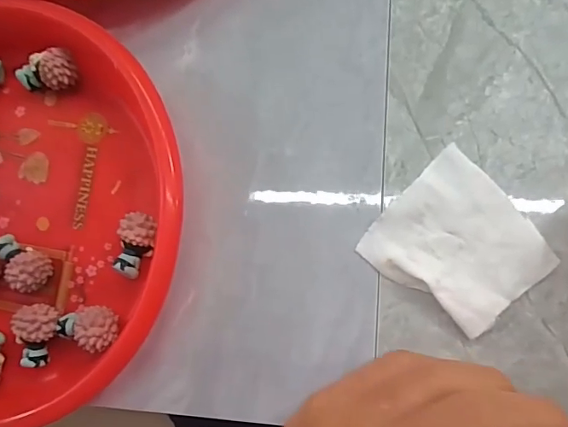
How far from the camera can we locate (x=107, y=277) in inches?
8.90

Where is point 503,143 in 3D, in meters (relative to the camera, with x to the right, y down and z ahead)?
(0.096, -0.030, 0.213)

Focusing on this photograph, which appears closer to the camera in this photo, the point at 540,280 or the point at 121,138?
the point at 540,280

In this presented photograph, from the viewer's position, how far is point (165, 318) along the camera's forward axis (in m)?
0.223

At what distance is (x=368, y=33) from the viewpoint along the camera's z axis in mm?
230

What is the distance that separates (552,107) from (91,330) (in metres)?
0.223

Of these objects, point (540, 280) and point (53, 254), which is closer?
point (540, 280)

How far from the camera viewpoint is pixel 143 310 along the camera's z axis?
7.70 inches

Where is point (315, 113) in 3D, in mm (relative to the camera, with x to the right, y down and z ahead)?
(15, -47, 230)

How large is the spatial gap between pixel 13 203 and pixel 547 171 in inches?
9.91

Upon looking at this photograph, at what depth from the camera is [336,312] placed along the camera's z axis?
215mm

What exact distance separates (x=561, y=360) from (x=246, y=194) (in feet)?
0.503

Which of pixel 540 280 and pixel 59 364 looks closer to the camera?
pixel 540 280

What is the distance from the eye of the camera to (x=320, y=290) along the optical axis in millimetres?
218

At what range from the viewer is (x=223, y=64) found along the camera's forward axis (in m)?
0.240

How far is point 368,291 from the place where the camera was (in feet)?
0.699

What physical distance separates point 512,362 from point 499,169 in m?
0.083

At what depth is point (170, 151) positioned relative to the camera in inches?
8.15

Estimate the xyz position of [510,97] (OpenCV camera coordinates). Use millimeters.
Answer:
(99, -50, 215)

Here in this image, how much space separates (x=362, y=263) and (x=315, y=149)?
57 millimetres

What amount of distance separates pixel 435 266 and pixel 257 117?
0.107m
